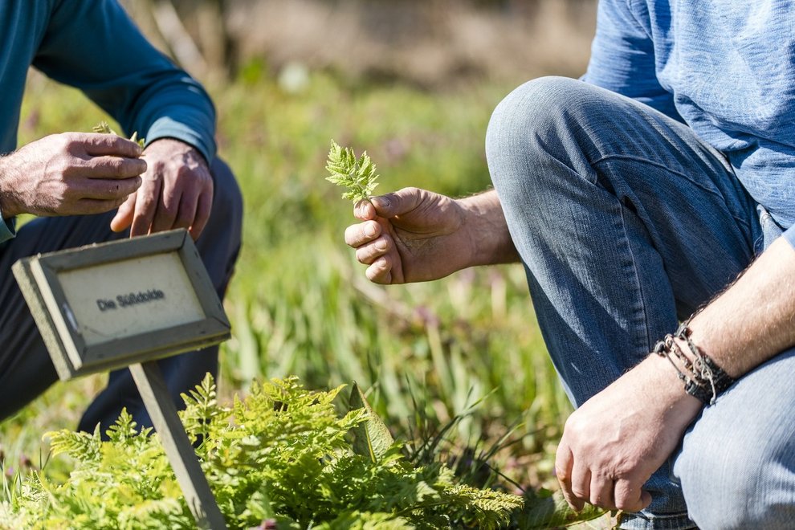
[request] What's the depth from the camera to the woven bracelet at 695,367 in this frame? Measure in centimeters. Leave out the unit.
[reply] 120.5
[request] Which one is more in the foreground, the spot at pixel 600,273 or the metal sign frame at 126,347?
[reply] metal sign frame at 126,347
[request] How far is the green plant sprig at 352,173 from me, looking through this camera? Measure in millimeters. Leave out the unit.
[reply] 1244
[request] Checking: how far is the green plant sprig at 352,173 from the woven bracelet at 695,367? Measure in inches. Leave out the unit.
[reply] 14.5
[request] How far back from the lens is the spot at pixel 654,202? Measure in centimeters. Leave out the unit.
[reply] 134.6
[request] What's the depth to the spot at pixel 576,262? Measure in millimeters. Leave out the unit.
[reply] 1330
